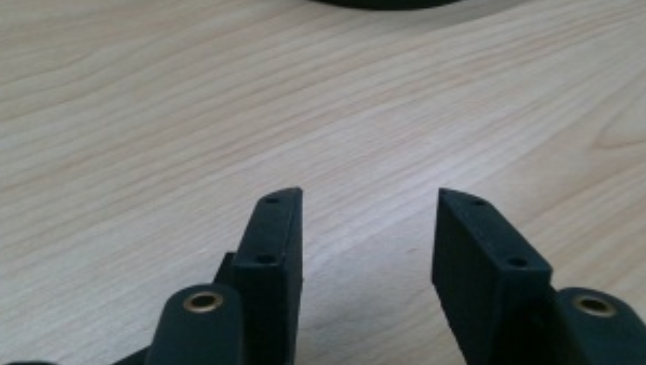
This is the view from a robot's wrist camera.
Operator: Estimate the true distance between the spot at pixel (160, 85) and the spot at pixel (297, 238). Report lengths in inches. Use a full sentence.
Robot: distance from the spot at pixel (160, 85) to the spot at pixel (297, 238) is roughly 4.2 inches
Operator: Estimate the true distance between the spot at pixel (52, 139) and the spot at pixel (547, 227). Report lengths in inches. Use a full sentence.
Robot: distance from the spot at pixel (52, 139) to the spot at pixel (547, 227) is roughly 6.4 inches
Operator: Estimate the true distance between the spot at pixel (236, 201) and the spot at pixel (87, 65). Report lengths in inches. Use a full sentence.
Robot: distance from the spot at pixel (236, 201) to the spot at pixel (87, 65) is roughly 3.4 inches
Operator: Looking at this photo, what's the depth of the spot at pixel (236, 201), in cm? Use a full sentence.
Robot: The camera is separated from the spot at pixel (236, 201) by 14.4 centimeters.
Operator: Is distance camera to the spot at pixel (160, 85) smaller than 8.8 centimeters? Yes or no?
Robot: No
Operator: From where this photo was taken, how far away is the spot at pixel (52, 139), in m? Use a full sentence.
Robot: Seen from the camera, the spot at pixel (52, 139) lies at a depth of 0.154 meters.
